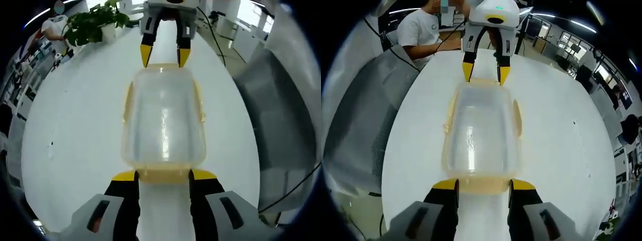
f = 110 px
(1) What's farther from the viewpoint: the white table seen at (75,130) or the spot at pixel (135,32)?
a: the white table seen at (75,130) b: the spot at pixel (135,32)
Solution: b
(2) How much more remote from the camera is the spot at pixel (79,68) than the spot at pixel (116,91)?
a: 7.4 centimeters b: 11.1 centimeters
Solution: a
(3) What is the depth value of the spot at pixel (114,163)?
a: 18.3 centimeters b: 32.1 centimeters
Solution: a
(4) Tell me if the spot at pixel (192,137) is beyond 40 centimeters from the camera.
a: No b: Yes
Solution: a
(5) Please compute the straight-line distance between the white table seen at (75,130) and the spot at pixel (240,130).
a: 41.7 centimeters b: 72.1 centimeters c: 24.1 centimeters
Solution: a
